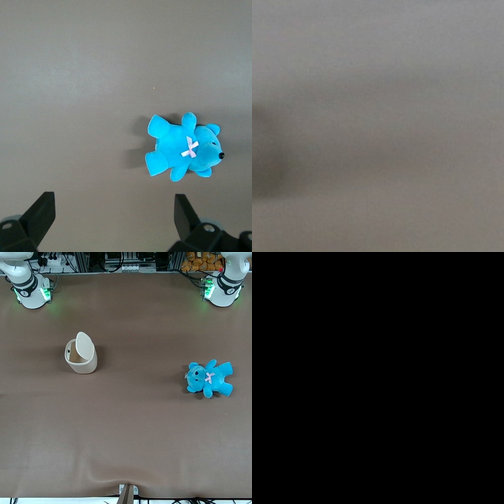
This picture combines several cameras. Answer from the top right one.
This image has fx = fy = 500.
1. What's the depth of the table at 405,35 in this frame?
~672 millimetres
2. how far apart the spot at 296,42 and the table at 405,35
~148 millimetres
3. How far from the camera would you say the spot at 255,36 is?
~695 millimetres
